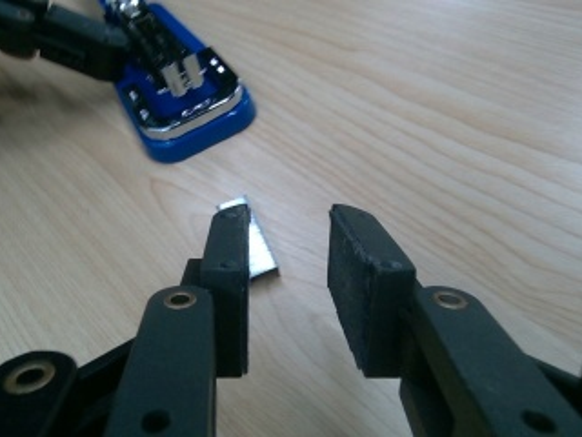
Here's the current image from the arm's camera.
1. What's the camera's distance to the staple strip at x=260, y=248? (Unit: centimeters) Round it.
15 cm
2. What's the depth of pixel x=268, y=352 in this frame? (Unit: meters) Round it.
0.13 m
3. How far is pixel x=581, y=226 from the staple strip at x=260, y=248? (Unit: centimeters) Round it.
11 cm
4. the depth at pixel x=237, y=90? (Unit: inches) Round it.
7 in
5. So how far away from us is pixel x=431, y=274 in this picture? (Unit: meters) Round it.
0.14 m
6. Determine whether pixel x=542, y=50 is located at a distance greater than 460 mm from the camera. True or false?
false
